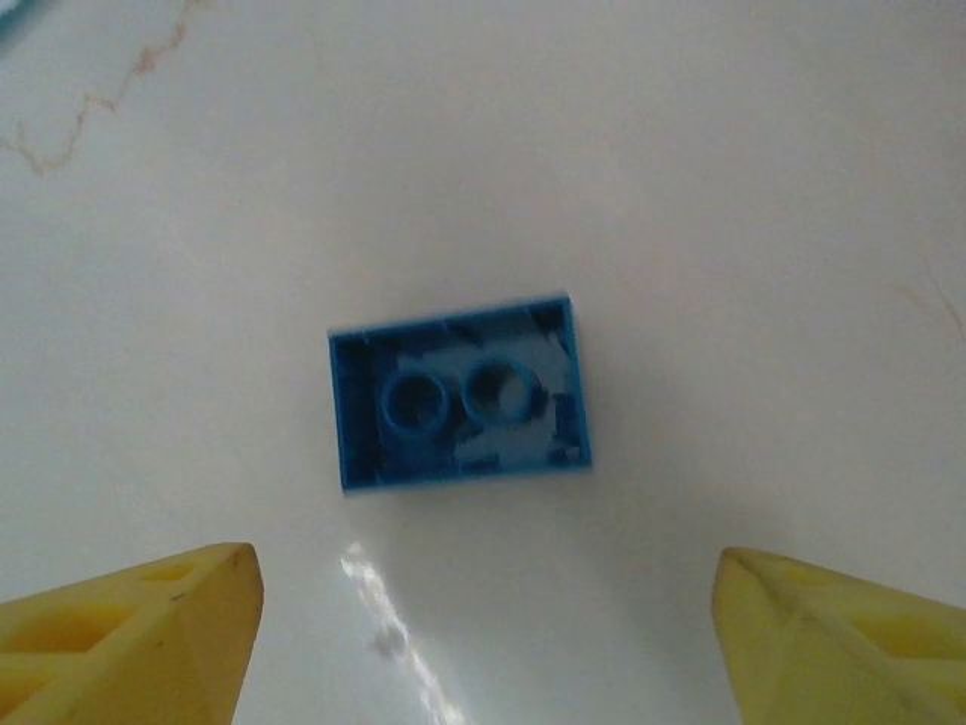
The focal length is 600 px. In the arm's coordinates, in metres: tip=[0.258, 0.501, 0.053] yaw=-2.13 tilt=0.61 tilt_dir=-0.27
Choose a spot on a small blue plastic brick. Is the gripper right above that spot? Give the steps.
Small blue plastic brick: pixel (471, 393)
Spot straight below the gripper: (519, 537)
Offset right in the picture: about -0.006 m
Offset up in the picture: about 0.030 m
Picture right, in the arm's axes = (cos(yaw), sin(yaw)) = (cos(-2.13), sin(-2.13)) = (-0.531, -0.848)
Picture up, in the arm's axes = (-sin(yaw), cos(yaw)) = (0.848, -0.531)
Move = offset right * picture right + offset up * picture up = -0.006 * (-0.531, -0.848) + 0.030 * (0.848, -0.531) = (0.029, -0.011) m
Goal = tip + move = (0.258, 0.501) + (0.029, -0.011) = (0.287, 0.490) m
Length of the move = sqrt(0.029^2 + (-0.011)^2) = 0.031 m
Lined up (within 0.02 m)? 0.031 >= 0.02, so no
